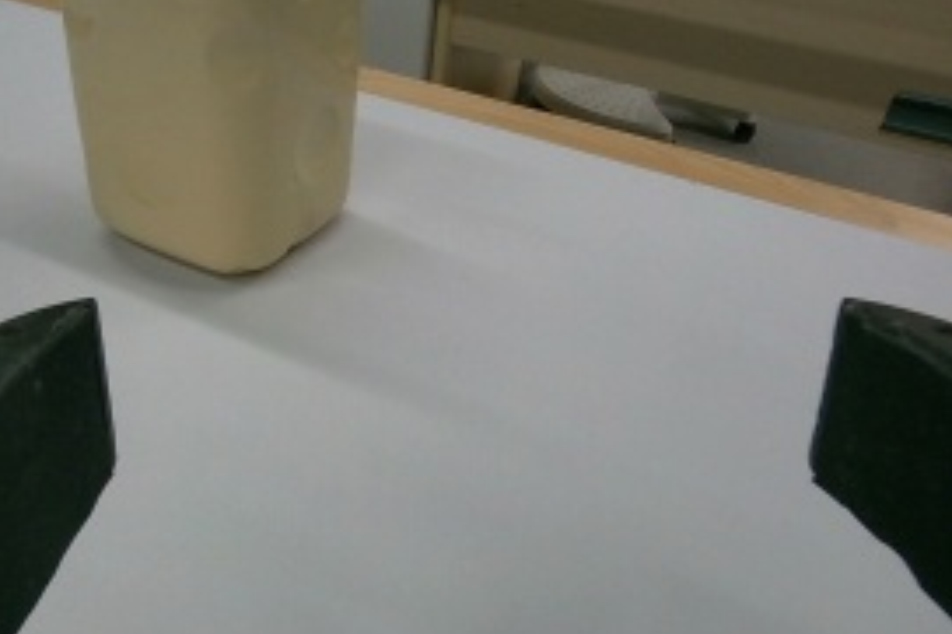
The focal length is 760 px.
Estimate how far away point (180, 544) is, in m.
0.184
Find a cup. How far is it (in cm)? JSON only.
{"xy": [208, 82], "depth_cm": 22.9}
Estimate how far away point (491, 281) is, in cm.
29.0
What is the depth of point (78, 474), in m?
0.083
